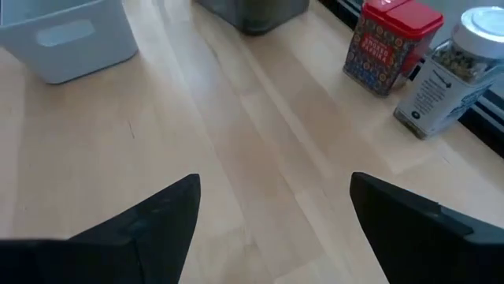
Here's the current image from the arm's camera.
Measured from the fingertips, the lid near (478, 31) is 0.187 m away.
